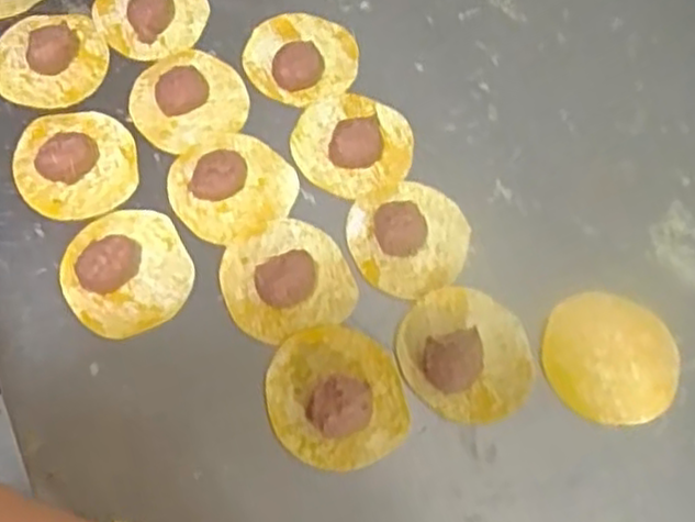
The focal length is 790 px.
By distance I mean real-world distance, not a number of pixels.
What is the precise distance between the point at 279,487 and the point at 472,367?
133mm

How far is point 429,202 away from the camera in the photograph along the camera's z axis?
0.54m

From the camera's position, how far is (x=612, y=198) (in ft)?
1.85

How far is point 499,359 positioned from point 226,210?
19.6 centimetres

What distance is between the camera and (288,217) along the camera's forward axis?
1.705 feet

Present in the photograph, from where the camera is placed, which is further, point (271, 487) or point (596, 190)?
point (596, 190)

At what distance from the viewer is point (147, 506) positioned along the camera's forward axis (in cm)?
44.7

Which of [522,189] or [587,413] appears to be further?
[522,189]

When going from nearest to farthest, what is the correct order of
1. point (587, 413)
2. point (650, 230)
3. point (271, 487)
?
point (271, 487), point (587, 413), point (650, 230)

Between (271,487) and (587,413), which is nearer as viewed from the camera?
(271,487)

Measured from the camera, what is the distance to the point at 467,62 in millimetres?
607

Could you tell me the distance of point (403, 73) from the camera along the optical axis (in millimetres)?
587

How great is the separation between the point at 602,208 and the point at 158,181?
0.30 m

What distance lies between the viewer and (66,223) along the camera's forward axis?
1.639 ft

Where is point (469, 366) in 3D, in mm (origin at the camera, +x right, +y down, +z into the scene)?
(70, 61, 489)

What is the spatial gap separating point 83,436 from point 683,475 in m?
0.35

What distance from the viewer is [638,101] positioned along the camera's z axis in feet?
1.98

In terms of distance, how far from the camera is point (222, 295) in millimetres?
498

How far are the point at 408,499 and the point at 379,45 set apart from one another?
322 millimetres

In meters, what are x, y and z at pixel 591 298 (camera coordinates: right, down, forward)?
(0.152, 0.022, 0.532)

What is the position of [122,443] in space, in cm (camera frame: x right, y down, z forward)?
(-13.1, 10.6, 45.4)

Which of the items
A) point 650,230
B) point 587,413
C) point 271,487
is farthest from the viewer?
point 650,230

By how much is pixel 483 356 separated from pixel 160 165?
0.792 feet
